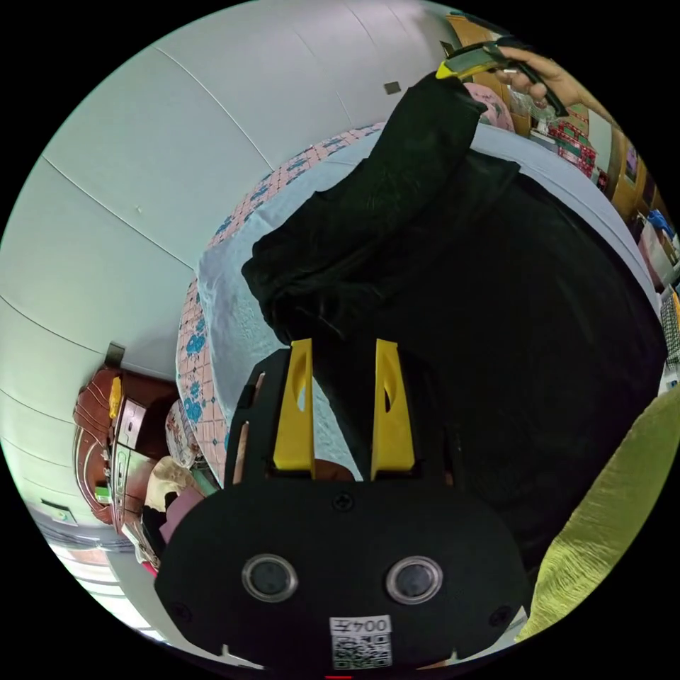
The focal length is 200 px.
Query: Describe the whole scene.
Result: A dark garment is spread over a light blue cloth, with a pink and blue patterned fabric visible along the edge. A gripper with two jaws points towards it from the bottom, while a hand at the upper right holds a tool against the garment. Pale walls and assorted household items surround the area.
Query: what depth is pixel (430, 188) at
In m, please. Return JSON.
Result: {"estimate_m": 0.365}
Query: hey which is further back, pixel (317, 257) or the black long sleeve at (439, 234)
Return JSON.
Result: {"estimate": "pixel (317, 257)"}
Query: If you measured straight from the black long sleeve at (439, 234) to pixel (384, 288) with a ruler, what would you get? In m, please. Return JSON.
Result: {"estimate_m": 0.172}
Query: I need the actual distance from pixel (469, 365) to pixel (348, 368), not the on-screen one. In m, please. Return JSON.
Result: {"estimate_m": 0.195}
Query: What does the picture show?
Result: A fisheye view shows a gripper and a hand-held tool at a dark garment laid out on a light blue cloth in a cluttered room.
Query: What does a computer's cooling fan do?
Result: It moves air to carry heat away from the computer's parts.
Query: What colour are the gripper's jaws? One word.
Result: Yellow
